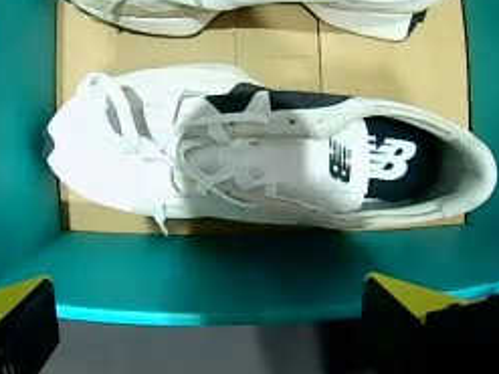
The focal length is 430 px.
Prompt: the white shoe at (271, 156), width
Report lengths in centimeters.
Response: around 8.1 cm

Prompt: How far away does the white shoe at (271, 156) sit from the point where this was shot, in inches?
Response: around 9.2 in

